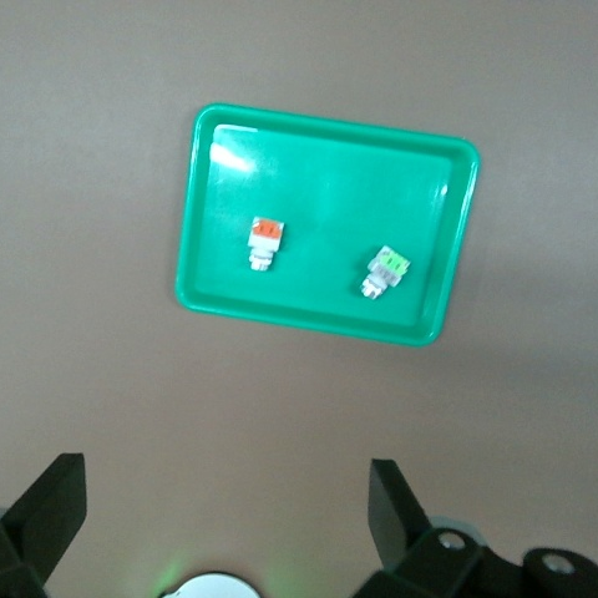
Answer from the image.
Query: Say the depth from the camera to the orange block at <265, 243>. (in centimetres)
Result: 58.6 centimetres or so.
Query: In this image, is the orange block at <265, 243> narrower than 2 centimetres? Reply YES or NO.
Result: NO.
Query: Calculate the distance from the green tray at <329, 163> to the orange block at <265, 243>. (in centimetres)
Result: About 12.5 centimetres apart.
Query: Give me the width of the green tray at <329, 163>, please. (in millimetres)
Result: I'd say 337 millimetres.
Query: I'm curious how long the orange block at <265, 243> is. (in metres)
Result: Estimated 0.062 metres.
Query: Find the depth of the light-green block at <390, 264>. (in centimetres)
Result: 58.2 centimetres.
